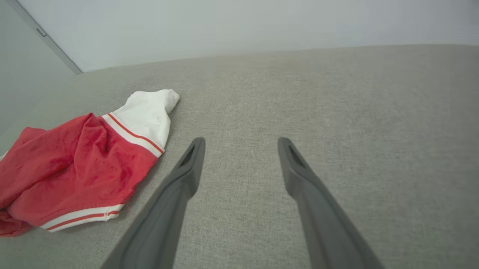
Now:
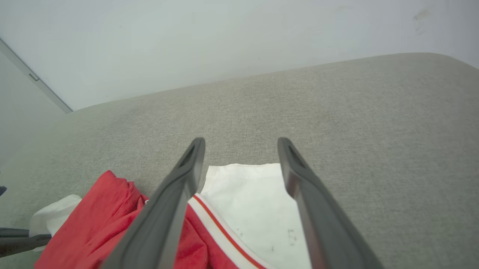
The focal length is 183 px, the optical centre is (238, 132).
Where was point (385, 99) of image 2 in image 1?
[434, 99]
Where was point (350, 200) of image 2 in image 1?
[389, 211]
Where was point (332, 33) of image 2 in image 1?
[374, 10]
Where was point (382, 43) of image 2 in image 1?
[427, 29]
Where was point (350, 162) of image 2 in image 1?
[392, 168]
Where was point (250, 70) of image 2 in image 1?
[273, 44]
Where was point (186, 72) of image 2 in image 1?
[203, 39]
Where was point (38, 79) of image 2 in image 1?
[45, 35]
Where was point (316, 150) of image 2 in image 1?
[354, 149]
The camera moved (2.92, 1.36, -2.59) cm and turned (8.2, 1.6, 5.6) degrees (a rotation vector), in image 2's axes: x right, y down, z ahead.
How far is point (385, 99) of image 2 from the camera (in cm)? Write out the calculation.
In image 1: (434, 99)
Lens distortion: too large to triangulate
Estimated depth: about 26.4 cm
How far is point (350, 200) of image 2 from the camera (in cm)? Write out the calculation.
In image 1: (389, 211)
Lens distortion: too large to triangulate
Estimated depth: about 17.7 cm
